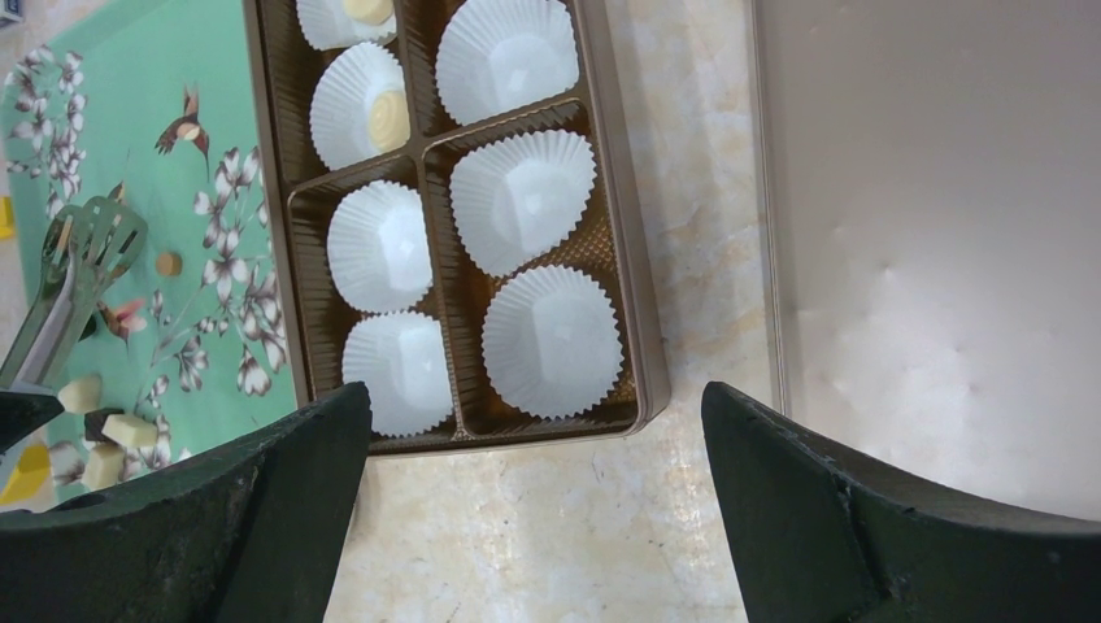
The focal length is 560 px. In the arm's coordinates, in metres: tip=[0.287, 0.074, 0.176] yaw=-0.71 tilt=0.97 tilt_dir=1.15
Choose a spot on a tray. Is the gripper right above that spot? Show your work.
Tray: pixel (292, 200)
Spot straight below the gripper: (634, 372)
Gap right in the image ≈ -0.203 m
Gap up in the image ≈ 0.096 m
Image right, in the arm's axes = (cos(yaw), sin(yaw)) = (cos(-0.71), sin(-0.71)) = (0.758, -0.652)
Image up, in the arm's axes = (-sin(yaw), cos(yaw)) = (0.652, 0.758)
Move = gap right × image right + gap up × image up = -0.203 × (0.758, -0.652) + 0.096 × (0.652, 0.758) = (-0.091, 0.205) m
Target = tip + move = (0.287, 0.074) + (-0.091, 0.205) = (0.196, 0.279) m
Length of the move = √((-0.091)² + 0.205²) = 0.224 m
Lined up (within 0.02 m)? 0.224 ≥ 0.02, so no
